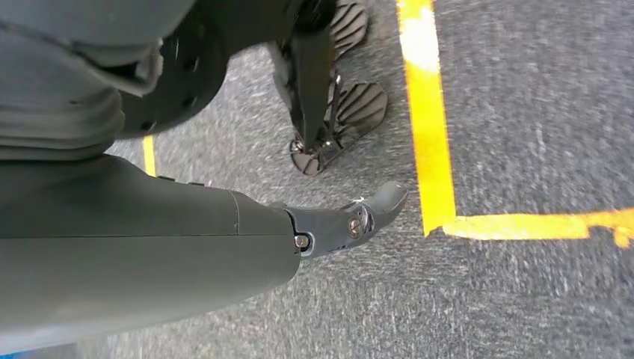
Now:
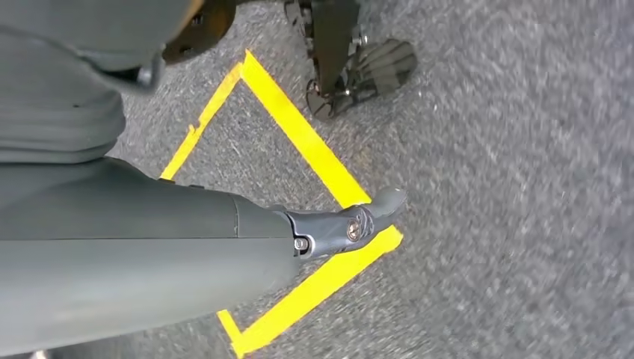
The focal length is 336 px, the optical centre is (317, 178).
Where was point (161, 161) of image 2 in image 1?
hidden
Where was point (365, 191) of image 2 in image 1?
hidden
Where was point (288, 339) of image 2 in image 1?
out of view
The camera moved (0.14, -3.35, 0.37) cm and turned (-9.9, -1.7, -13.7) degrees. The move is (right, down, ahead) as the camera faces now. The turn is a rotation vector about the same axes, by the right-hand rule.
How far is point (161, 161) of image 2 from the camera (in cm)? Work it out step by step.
Same point in image 1: hidden, so can't triangulate
Depth by eye ≈ 97.1 cm
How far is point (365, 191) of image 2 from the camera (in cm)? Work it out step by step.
Same point in image 1: hidden, so can't triangulate
Depth by eye ≈ 63.1 cm
